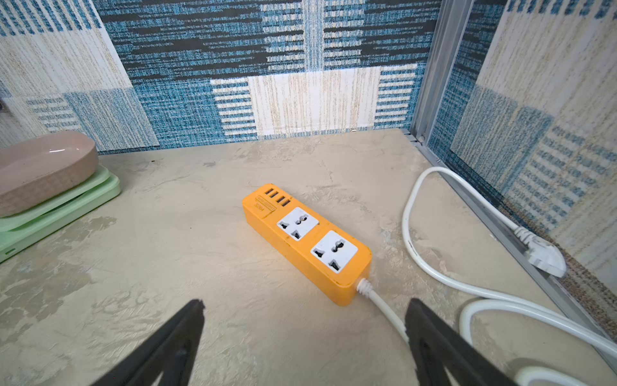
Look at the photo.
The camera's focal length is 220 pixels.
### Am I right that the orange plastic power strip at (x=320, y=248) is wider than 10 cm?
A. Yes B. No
B. No

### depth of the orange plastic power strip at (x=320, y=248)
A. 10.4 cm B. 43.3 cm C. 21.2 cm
C. 21.2 cm

